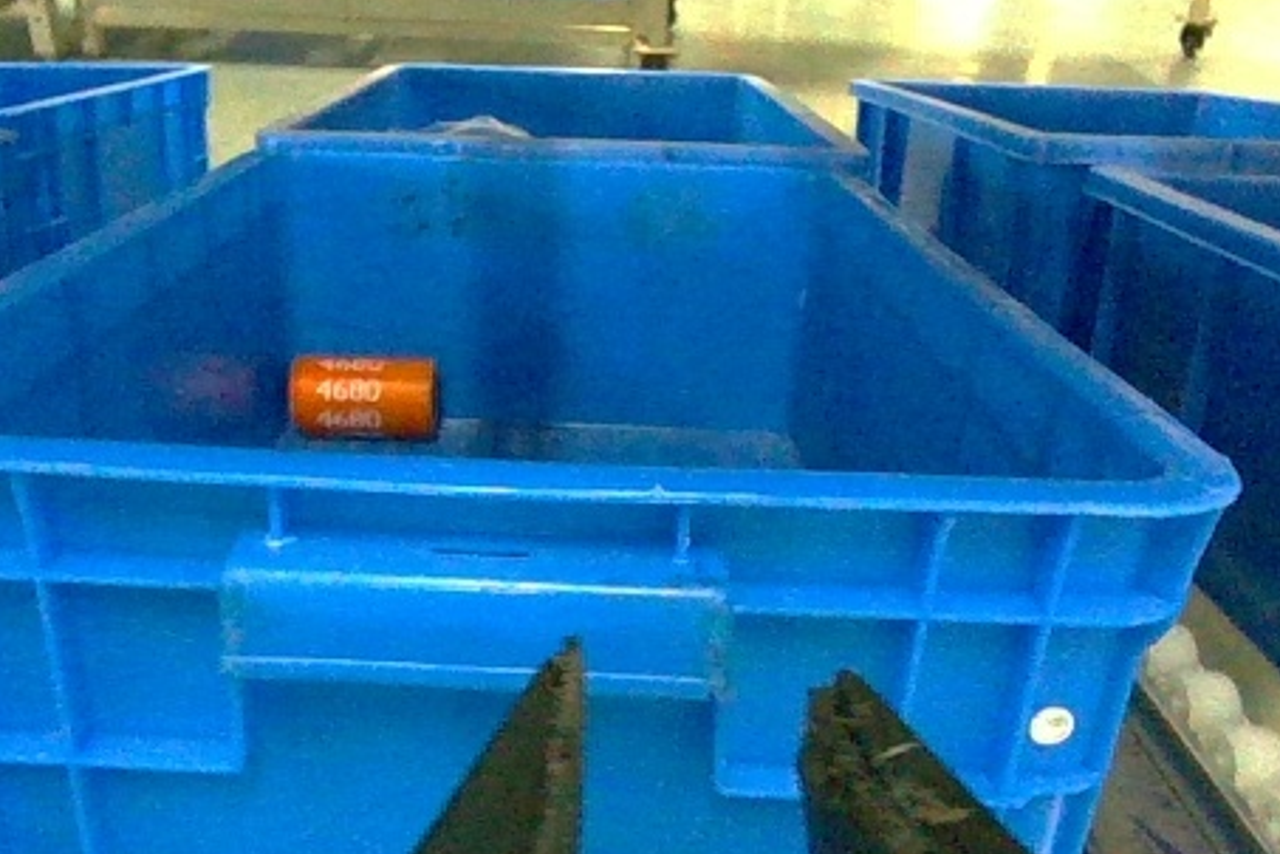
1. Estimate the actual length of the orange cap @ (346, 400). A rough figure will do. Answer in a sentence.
I'd put the orange cap @ (346, 400) at 8cm.
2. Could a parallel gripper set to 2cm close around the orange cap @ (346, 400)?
No
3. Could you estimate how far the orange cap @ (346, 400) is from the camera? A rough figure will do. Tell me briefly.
59cm from the camera.
